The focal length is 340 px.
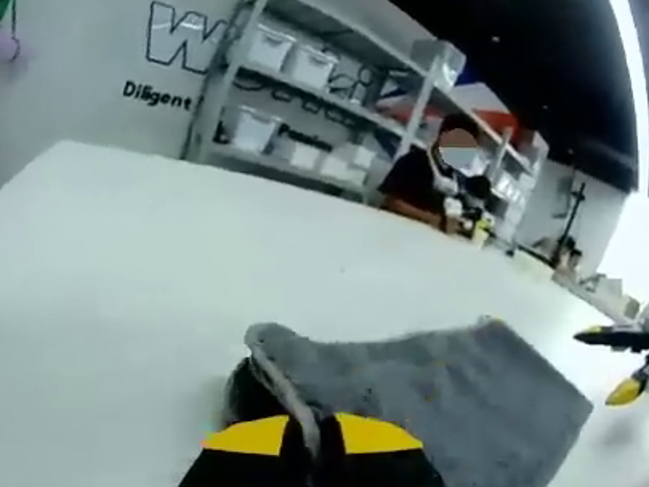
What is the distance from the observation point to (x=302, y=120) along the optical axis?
2817mm

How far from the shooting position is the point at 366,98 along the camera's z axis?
10.030 feet

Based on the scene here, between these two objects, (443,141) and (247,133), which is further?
(247,133)

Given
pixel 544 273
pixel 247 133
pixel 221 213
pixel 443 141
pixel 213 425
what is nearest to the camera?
pixel 213 425

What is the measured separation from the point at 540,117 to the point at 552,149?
1.331 meters

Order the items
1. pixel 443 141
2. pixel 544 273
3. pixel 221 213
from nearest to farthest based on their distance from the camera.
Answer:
1. pixel 221 213
2. pixel 544 273
3. pixel 443 141

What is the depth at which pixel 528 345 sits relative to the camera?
0.324 m

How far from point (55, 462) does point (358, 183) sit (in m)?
2.632

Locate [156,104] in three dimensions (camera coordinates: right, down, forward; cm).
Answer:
(-120.5, -103.2, 211.4)

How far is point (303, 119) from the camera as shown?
2.819 m

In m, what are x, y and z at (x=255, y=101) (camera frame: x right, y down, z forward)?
(-0.540, -1.146, 2.528)

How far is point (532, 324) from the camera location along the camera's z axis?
621 millimetres

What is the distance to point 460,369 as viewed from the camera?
9.92 inches

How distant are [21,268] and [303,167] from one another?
226.7 centimetres

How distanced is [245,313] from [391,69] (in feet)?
10.184

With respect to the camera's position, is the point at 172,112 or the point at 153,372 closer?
the point at 153,372

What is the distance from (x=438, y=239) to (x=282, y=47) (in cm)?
152.8

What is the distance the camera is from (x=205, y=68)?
219.0 cm

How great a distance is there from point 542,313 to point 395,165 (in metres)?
1.148

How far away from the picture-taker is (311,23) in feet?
7.286

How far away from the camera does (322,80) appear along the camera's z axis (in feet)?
6.867

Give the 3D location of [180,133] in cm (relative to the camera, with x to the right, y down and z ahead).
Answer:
(-107.1, -84.2, 230.4)

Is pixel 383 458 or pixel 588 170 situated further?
pixel 588 170
